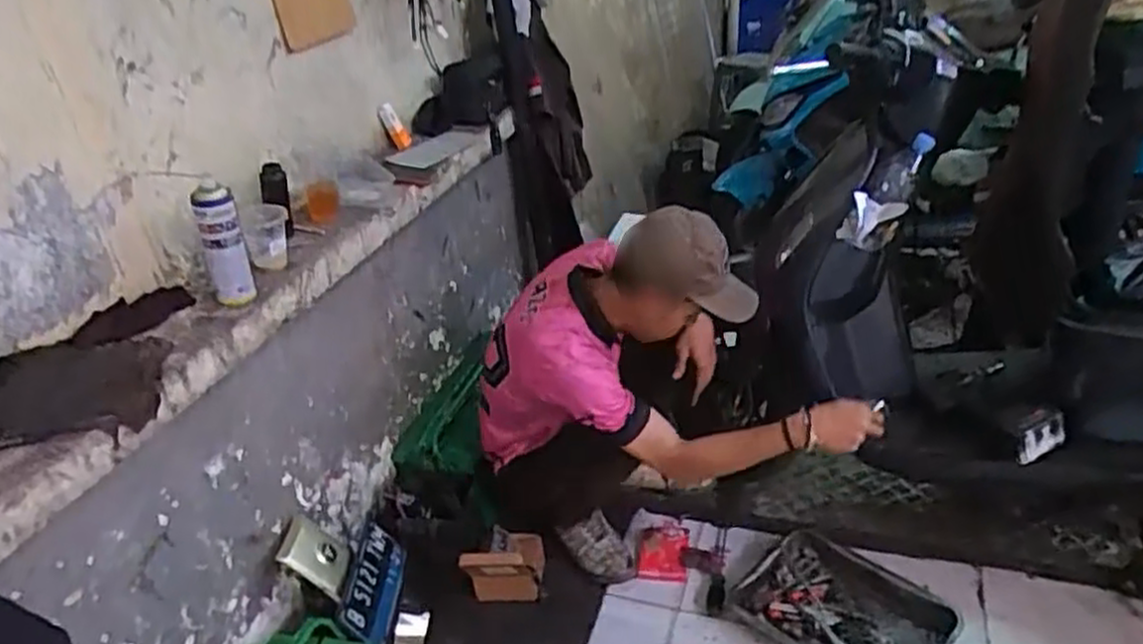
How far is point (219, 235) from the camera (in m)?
1.27
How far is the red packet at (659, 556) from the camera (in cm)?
179.2
